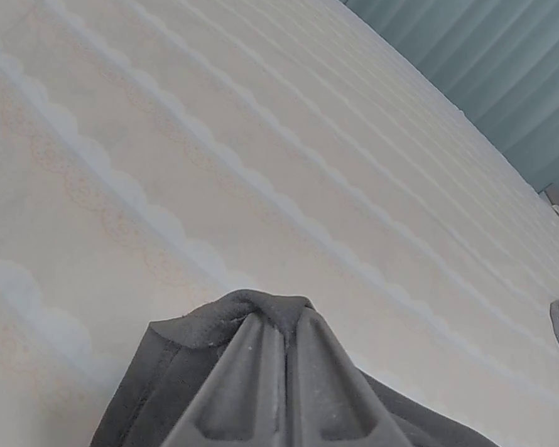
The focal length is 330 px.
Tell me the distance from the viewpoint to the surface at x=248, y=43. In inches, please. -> The camera is 13.6 inches from the surface at x=248, y=43.
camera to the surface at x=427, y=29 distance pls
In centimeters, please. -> Depth: 109.5 centimeters.
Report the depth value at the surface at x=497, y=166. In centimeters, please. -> The depth is 81.9 centimeters.
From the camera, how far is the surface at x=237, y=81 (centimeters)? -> Depth: 29.0 centimeters.
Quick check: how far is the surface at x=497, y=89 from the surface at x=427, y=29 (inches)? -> They're about 15.7 inches apart.
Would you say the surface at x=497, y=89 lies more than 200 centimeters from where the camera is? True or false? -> False
